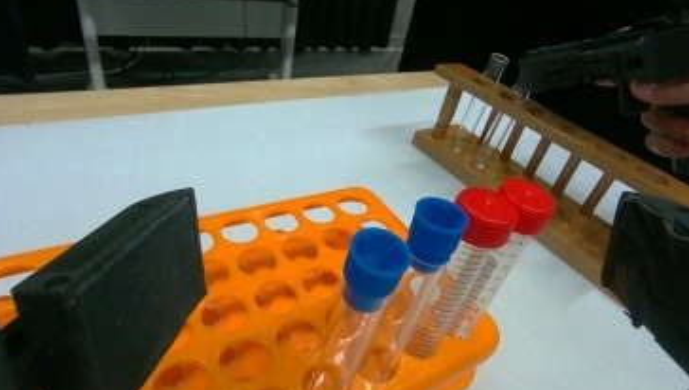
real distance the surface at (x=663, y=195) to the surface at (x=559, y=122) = 9.2 cm
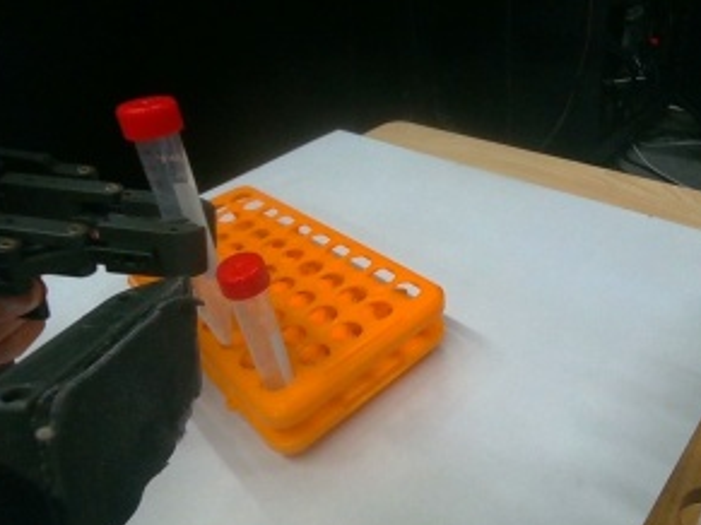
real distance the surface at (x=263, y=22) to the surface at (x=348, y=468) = 119.6 cm
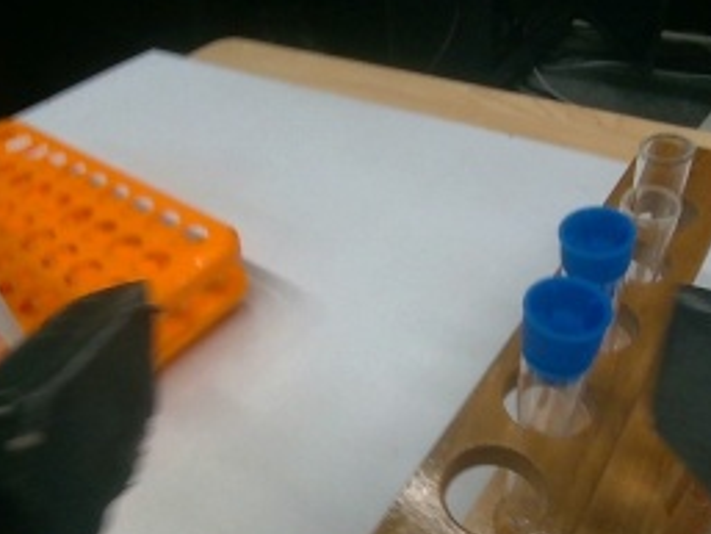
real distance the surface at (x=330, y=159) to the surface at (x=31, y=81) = 92.8 cm
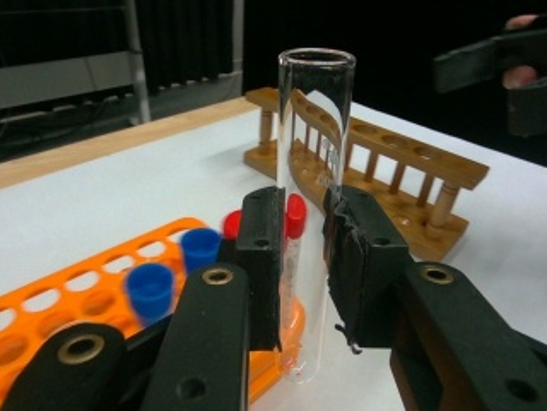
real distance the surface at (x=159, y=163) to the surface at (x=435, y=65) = 30.3 cm
